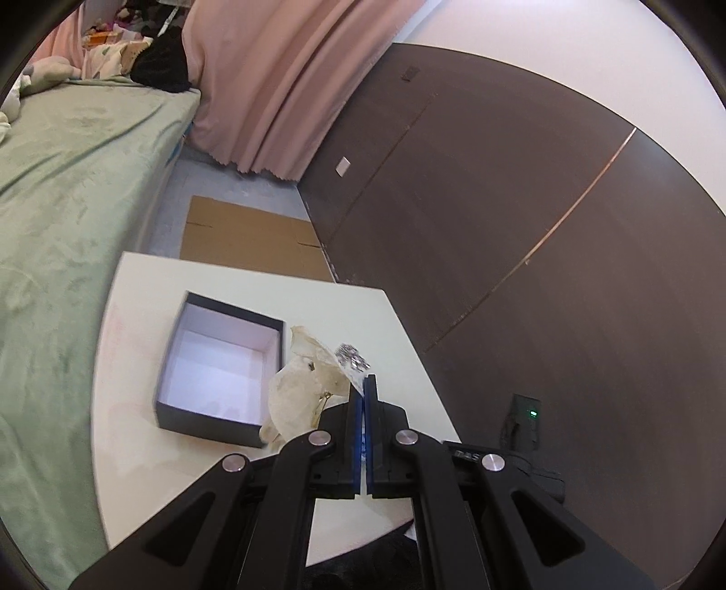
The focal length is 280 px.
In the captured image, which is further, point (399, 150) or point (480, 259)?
point (399, 150)

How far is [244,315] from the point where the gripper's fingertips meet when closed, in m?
0.177

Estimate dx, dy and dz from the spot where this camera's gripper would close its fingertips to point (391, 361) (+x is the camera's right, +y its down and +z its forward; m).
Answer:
(0.043, 0.043, 0.286)

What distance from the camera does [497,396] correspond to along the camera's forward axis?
667 mm

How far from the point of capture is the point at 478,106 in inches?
28.66

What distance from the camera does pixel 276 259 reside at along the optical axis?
45.07 inches

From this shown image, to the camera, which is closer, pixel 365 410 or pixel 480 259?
pixel 365 410

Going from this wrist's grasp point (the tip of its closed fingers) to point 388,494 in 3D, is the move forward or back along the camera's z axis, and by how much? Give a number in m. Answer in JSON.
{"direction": "back", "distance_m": 0.063}

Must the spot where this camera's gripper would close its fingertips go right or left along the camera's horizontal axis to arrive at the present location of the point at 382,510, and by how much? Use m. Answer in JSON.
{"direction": "right", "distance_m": 0.021}

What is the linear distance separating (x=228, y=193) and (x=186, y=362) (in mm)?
1367

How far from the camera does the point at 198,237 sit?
3.175 feet

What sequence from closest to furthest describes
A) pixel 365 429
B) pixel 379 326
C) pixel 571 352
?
pixel 365 429 < pixel 379 326 < pixel 571 352

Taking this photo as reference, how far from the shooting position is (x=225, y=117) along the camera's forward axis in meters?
1.125

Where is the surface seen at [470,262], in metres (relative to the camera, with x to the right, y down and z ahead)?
(0.315, -0.142, 0.768)

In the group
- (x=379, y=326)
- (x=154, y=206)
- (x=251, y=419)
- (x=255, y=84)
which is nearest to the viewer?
(x=251, y=419)

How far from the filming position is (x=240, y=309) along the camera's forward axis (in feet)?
0.837

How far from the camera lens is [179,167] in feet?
3.834

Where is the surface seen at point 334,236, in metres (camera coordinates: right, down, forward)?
(-0.138, -0.365, 1.327)

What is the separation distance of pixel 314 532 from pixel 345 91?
1.830 metres

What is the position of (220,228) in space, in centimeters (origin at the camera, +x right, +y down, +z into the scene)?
(-62.3, -35.8, 106.8)

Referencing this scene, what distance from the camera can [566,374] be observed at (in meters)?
0.525

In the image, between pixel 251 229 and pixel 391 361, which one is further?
pixel 251 229

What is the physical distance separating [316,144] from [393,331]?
1503 mm

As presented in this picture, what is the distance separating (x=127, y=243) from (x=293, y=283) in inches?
11.94

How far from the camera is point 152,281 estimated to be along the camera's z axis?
264 mm

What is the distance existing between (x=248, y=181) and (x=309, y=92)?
65.9 cm

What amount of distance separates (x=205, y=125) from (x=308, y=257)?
102.8cm
